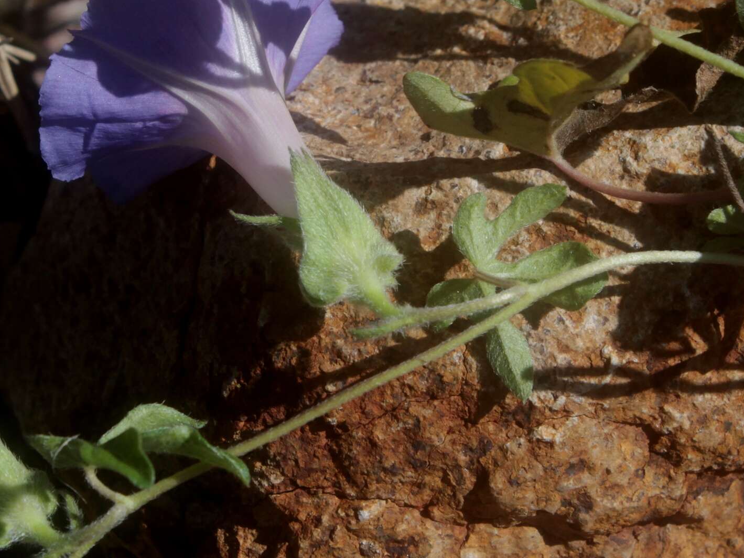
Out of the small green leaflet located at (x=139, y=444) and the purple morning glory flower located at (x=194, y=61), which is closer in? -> the small green leaflet
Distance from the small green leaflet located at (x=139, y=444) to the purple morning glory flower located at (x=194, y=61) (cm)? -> 4 centimetres
